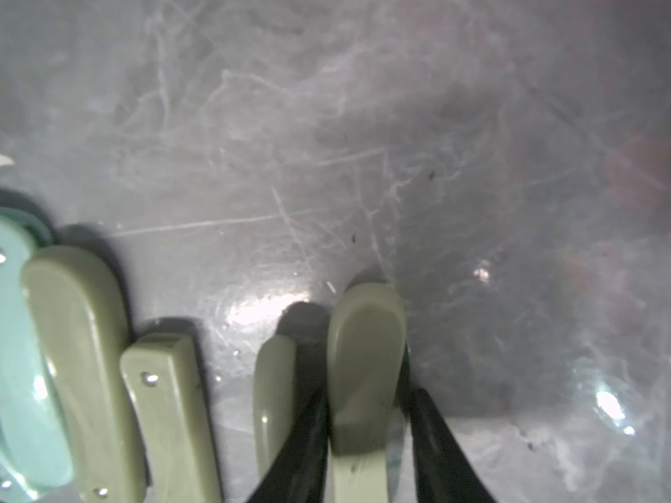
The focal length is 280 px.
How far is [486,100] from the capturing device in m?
0.067

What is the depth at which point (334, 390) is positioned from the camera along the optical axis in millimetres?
79

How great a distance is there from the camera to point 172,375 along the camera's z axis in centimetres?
9.6

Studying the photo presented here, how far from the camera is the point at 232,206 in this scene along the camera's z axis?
85 millimetres

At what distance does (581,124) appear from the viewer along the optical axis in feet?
0.215

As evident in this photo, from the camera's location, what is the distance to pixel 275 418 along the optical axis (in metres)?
0.085

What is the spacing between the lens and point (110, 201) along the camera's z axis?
9.1cm

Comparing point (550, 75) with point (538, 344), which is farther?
point (538, 344)

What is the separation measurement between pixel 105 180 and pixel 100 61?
0.029m

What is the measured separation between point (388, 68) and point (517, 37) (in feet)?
0.102

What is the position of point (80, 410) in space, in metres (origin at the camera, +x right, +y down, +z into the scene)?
(-0.085, 0.050, 0.105)

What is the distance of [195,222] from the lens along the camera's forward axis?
8.9 cm

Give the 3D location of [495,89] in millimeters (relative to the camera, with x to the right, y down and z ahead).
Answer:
(40, -38, 66)

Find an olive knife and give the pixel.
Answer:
[365,356]

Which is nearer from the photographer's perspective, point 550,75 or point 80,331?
point 550,75

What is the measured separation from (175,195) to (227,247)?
0.020m
